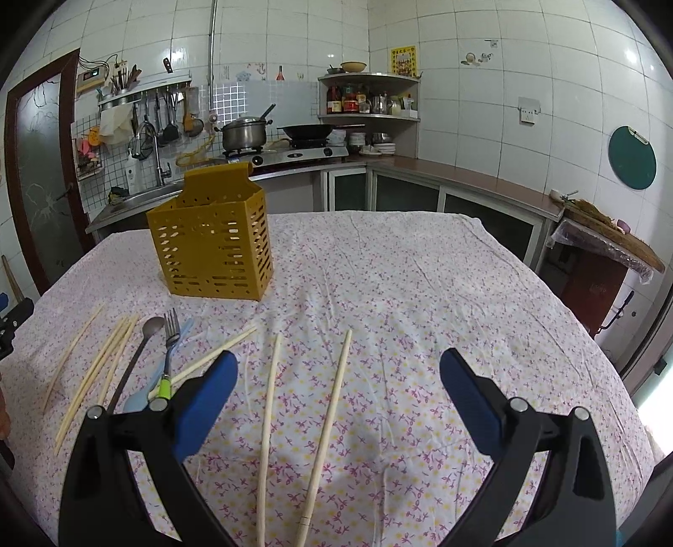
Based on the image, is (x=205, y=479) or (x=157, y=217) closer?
(x=205, y=479)

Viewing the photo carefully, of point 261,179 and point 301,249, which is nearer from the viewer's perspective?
point 301,249

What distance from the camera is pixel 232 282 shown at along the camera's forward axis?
31.4cm

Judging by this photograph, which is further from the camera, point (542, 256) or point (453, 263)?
point (542, 256)

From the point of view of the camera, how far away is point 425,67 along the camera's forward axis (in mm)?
1346

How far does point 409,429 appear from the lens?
0.18 m

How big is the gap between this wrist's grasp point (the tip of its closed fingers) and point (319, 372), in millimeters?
117

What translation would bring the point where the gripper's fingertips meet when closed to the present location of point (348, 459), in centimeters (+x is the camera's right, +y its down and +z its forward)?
(0.7, 10.0, 2.9)

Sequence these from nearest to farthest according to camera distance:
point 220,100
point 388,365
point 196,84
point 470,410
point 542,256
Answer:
point 470,410 → point 388,365 → point 542,256 → point 196,84 → point 220,100

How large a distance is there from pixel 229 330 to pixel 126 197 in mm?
1368

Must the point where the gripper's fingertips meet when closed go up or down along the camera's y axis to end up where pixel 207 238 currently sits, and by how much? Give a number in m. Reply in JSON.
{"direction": "up", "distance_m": 0.082}

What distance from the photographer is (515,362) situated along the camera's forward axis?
0.22 metres

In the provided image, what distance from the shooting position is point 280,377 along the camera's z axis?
0.23 m

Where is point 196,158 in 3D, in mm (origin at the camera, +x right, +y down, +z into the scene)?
(-868, -729, 1309)

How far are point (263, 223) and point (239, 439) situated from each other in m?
0.26

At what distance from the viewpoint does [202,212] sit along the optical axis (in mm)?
266

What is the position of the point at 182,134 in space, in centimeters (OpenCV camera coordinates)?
(-92.0, -84.8, 116.9)

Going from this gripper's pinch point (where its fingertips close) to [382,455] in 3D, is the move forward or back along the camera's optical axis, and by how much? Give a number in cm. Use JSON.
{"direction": "forward", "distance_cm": 2.9}

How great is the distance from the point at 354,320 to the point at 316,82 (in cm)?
197.5

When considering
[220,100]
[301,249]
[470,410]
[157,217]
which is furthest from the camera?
[220,100]

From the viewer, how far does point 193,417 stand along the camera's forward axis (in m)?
0.07

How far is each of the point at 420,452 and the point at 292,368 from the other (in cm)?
14.1

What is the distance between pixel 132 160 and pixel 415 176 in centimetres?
159.5

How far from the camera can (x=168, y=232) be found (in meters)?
0.28

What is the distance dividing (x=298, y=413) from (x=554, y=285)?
1.47m

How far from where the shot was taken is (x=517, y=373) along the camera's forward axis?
0.21 m

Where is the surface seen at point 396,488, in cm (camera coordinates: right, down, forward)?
(4.1, 15.0, 13.4)
